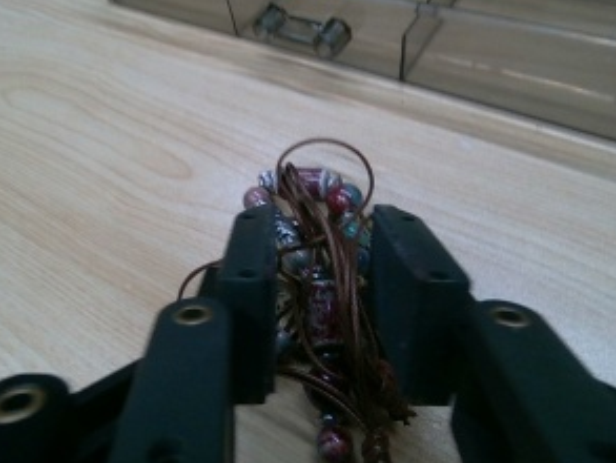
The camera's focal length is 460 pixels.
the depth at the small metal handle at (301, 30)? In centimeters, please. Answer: The small metal handle at (301, 30) sits about 15.6 centimeters away.
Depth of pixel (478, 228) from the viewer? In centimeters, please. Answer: 12.6 centimeters or so.
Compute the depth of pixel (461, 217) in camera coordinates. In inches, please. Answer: Close to 5.0 inches.
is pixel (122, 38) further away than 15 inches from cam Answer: no
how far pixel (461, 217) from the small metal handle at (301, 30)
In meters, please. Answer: Approximately 0.084 meters.
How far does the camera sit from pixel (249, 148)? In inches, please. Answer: I'd estimate 5.9 inches.
